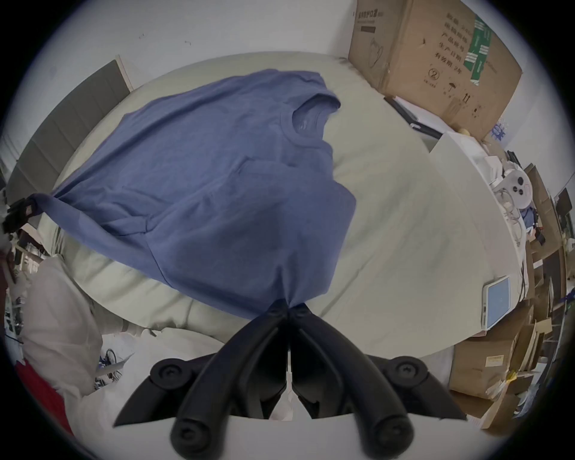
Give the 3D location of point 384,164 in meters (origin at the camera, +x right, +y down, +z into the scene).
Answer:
(0.141, -0.095, 0.208)

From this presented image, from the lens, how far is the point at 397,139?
0.782ft

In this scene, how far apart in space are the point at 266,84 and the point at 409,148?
33.6 centimetres

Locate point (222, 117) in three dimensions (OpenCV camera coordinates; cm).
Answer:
(-11.3, -19.6, 23.9)

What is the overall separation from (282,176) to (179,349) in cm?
20.4

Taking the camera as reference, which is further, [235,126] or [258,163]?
[235,126]

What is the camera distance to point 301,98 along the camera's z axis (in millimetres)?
257

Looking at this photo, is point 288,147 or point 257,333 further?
point 288,147

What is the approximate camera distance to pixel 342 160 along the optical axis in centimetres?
20.5

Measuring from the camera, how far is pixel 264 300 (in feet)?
0.404

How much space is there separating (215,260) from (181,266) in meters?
0.035

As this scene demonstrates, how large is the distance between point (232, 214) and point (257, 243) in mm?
37

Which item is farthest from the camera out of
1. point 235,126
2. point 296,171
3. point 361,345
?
point 235,126

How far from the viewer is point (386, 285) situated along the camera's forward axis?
0.146 metres

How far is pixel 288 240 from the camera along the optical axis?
142 mm

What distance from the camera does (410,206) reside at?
0.598 feet

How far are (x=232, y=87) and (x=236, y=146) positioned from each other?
24.2cm

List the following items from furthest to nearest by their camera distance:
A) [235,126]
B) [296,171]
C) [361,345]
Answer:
1. [235,126]
2. [296,171]
3. [361,345]

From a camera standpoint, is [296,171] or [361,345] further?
[296,171]

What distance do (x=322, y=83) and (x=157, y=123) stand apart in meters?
0.394

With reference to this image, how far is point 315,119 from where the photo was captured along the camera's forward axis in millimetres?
238

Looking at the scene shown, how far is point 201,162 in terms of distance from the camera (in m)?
0.191

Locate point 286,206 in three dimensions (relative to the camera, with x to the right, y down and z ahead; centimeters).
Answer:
(-0.1, -2.2, 15.3)
